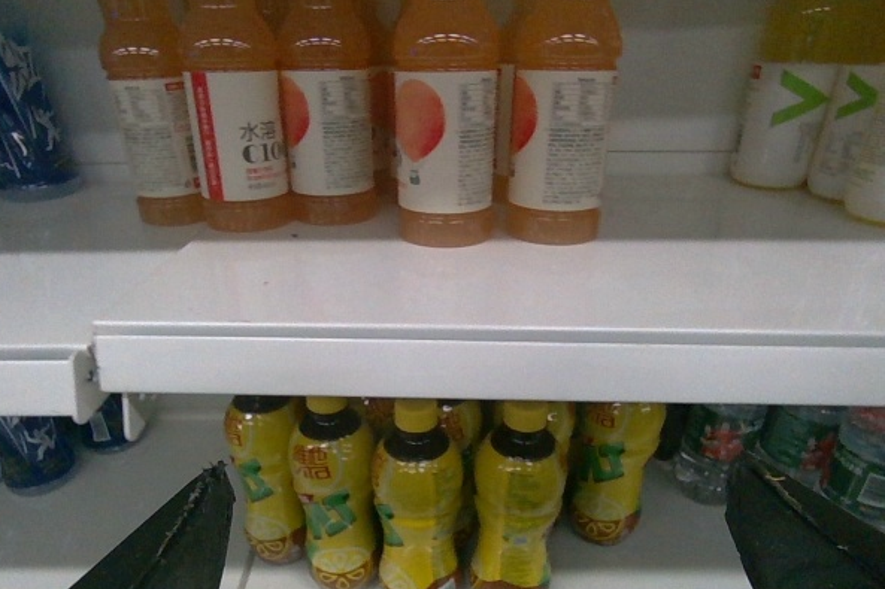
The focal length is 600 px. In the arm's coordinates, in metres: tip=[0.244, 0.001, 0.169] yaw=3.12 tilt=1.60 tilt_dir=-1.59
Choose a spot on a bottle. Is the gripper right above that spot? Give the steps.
Bottle: pixel (445, 33)
Going straight down, the gripper lands: below the picture
Error right in the picture ≈ 0.007 m
Error up in the picture ≈ 0.310 m
Picture right, in the arm's axes = (cos(yaw), sin(yaw)) = (cos(3.12), sin(3.12)) = (-1.000, 0.022)
Picture up, in the arm's axes = (-sin(yaw), cos(yaw)) = (-0.022, -1.000)
Move = error right · picture right + error up · picture up = 0.007 · (-1.000, 0.022) + 0.310 · (-0.022, -1.000) = (-0.014, -0.310) m
Target = tip + move = (0.244, 0.001) + (-0.014, -0.310) = (0.230, -0.309) m
Distance to move = √((-0.014)² + (-0.310)²) = 0.310 m
Lined up (within 0.02 m)? 0.310 ≥ 0.02, so no
